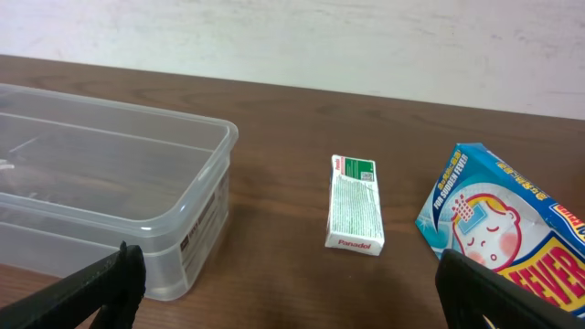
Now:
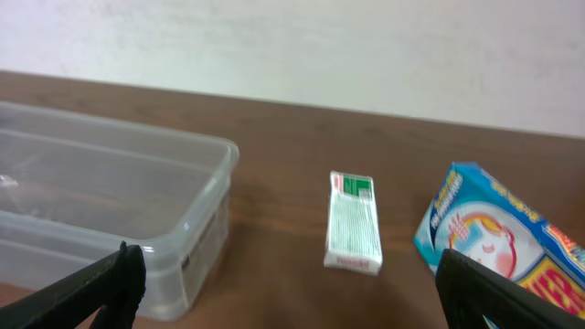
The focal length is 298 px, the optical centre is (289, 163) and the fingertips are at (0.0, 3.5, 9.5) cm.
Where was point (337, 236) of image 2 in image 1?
[339, 218]
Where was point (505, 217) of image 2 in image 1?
[511, 197]
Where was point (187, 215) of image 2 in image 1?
[185, 195]
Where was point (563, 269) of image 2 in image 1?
[570, 247]
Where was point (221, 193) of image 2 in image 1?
[220, 173]
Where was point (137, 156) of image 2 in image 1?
[135, 137]
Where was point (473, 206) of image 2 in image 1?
[478, 187]
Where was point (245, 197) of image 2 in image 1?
[245, 180]
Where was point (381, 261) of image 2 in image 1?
[383, 243]
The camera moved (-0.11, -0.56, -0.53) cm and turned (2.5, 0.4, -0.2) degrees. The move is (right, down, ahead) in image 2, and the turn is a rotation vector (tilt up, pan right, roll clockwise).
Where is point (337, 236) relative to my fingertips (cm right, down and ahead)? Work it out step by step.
Same point in image 1: (339, 218)
Lens distortion: small
Corrected for the turn = (339, 218) rotated by (-2.5, -0.4, 0.2) degrees = (337, 232)
Parallax in y = 232 − 236 = -4 px, too small to triangulate
Depth by eye ≈ 27.9 cm
Right of the camera = (x − centre x) × depth / focal length = (337 − 289) × 27.9 / 298 = 4.5 cm
Down from the camera = (y − centre y) × depth / focal length = (236 − 163) × 27.9 / 298 = 6.8 cm
Offset = (right, down, depth) − fingertips = (4.5, 6.8, 27.9) − (0.0, 3.5, 9.5) = (4.5, 3.3, 18.4) cm
Between the fingers? no
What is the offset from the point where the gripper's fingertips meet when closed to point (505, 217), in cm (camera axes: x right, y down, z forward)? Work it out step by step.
Same point in image 1: (511, 197)
Lens distortion: small
Corrected for the turn = (511, 197) rotated by (-2.5, -0.4, 0.2) degrees = (509, 211)
Parallax in y = 211 − 217 = -6 px, too small to triangulate
Depth by eye ≈ 21.3 cm
Right of the camera ≈ 15.7 cm
Down from the camera ≈ 3.9 cm
Offset = (right, down, depth) − fingertips = (15.7, 3.9, 21.3) − (0.0, 3.5, 9.5) = (15.7, 0.4, 11.8) cm
Between the fingers? no
